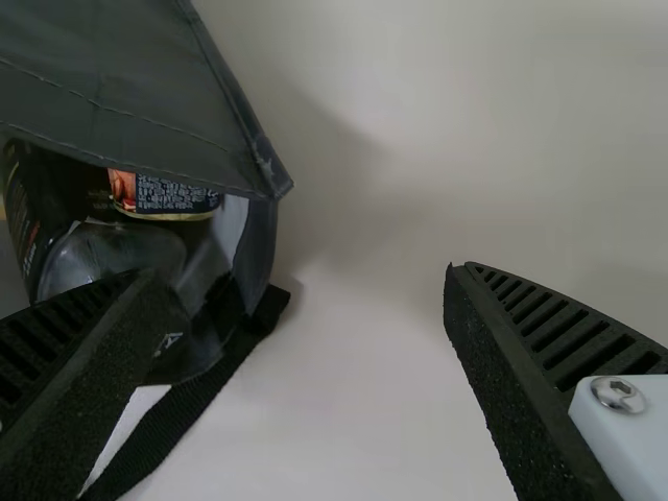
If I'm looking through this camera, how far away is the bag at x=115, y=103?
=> 13.5 centimetres
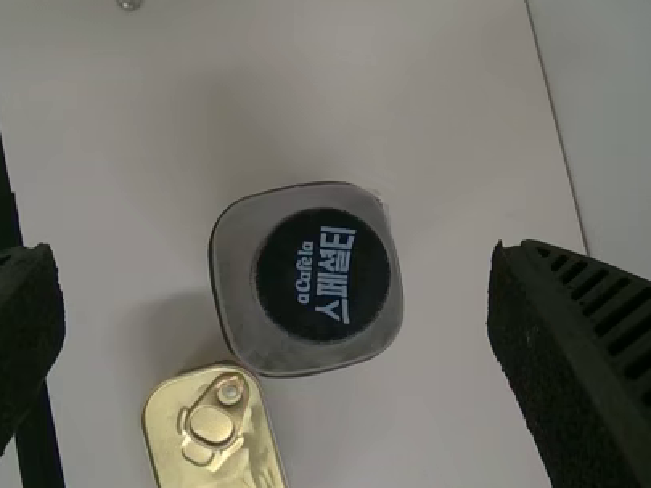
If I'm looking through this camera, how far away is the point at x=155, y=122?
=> 33.6 centimetres
